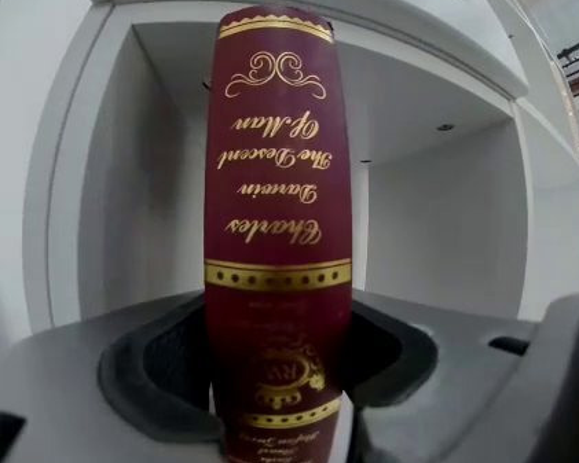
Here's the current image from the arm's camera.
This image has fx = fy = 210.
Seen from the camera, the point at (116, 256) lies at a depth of 77 millimetres.
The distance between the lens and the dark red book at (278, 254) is 65 millimetres.
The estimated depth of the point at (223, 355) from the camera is 76 millimetres.
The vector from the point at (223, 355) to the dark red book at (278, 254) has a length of 48 millimetres.
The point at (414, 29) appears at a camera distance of 67 millimetres.
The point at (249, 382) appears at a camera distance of 73 millimetres.
